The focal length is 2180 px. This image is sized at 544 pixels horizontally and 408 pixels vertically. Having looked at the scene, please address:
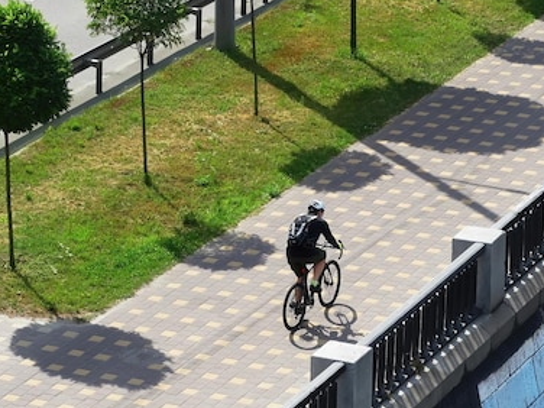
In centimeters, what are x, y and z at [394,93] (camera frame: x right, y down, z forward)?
(184, -167, 3292)

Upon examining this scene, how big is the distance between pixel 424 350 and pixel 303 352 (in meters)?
4.98

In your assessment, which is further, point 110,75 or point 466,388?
point 110,75

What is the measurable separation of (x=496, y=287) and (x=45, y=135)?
11664 millimetres

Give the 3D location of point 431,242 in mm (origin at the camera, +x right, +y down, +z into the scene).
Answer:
(2001, 480, 27373)

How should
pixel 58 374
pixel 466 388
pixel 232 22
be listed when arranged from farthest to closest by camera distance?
pixel 232 22, pixel 58 374, pixel 466 388

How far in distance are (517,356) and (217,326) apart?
5.03 m

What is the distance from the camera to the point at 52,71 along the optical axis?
2619cm

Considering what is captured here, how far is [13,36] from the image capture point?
85.2 feet

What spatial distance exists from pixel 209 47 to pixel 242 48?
0.56 metres

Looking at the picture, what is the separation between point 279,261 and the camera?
27063 mm

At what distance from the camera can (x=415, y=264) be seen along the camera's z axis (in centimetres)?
2673

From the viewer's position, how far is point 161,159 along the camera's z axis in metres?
30.1

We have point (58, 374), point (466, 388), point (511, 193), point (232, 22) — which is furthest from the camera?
point (232, 22)

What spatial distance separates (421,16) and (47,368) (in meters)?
14.0

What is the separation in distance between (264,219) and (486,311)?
8.05 meters

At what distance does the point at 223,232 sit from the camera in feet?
91.7

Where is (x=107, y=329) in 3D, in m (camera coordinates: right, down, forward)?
(-1.89, 1.44, 25.15)

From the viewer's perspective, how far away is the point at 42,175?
29528mm

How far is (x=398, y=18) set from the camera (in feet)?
119

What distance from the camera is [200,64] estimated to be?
3387cm

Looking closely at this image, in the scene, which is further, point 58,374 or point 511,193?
point 511,193

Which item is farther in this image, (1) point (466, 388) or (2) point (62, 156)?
(2) point (62, 156)
